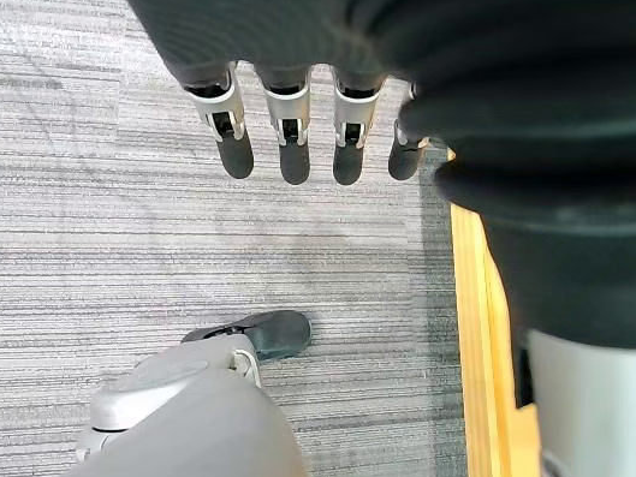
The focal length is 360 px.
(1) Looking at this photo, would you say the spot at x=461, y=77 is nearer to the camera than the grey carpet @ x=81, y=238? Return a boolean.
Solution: true
